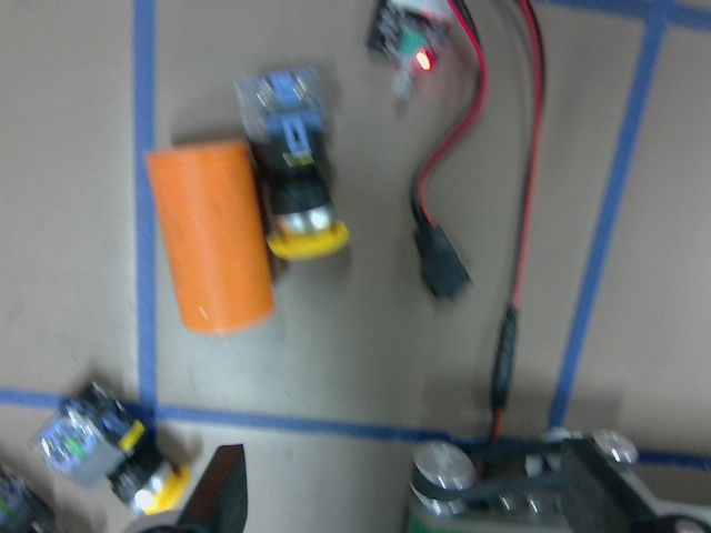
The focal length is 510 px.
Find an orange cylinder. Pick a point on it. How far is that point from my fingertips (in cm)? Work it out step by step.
Where the fingertips would meet: pixel (398, 452), depth ≈ 16.0 cm
Orange cylinder: pixel (201, 182), depth ≈ 22.0 cm
Ahead = object depth - fingertip depth = 22.0 - 16.0 = 6.0 cm
Right of the fingertips ≈ -8.0 cm
Down from the fingertips ≈ -9.4 cm
Distance = sqrt(ahead^2 + right^2 + down^2) = sqrt(6.0^2 + (-8.0)^2 + (-9.4)^2) = 13.7 cm
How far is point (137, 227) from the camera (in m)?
0.27
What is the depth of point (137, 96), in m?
0.25
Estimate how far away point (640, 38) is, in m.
0.25
